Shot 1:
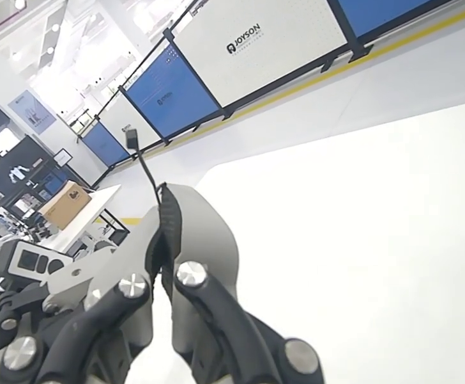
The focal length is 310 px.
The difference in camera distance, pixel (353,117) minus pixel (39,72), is -299 centimetres.
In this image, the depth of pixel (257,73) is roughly 278 centimetres.
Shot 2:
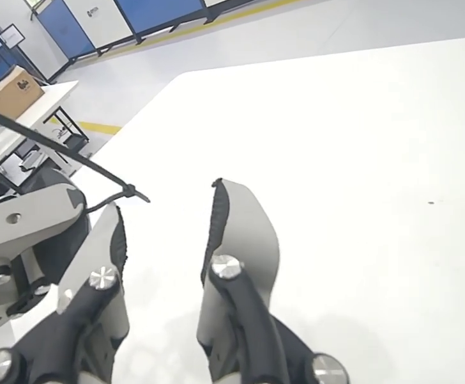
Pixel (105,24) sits 361 centimetres from the camera.
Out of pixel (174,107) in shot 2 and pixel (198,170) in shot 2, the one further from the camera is pixel (174,107) in shot 2.
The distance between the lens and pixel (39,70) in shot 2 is 416 centimetres.
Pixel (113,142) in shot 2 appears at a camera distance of 58 centimetres.
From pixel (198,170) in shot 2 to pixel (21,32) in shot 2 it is 529 centimetres.
